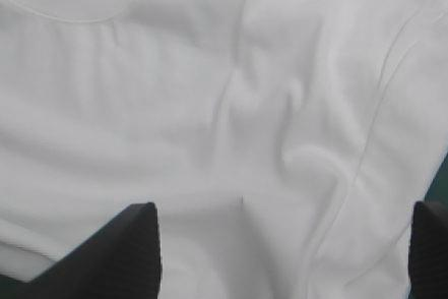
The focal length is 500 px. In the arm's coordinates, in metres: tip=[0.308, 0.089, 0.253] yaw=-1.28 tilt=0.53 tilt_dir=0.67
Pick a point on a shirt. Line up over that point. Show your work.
Shirt: at (206, 69)
Where the gripper would land: (338, 200)
Gap right in the image ~ -0.081 m
Gap up in the image ~ 0.078 m
Image right, in the arm's axes = (cos(yaw), sin(yaw)) = (cos(-1.28), sin(-1.28)) = (0.287, -0.958)
Image up, in the arm's axes = (-sin(yaw), cos(yaw)) = (0.958, 0.287)
Move = gap right * image right + gap up * image up = -0.081 * (0.287, -0.958) + 0.078 * (0.958, 0.287) = (0.051, 0.100) m
Goal = tip + move = (0.308, 0.089) + (0.051, 0.100) = (0.359, 0.189) m
Length of the move = sqrt(0.051**2 + 0.100**2) = 0.112 m
Lined up already (within 0.02 m)? 0.112 >= 0.02, so no
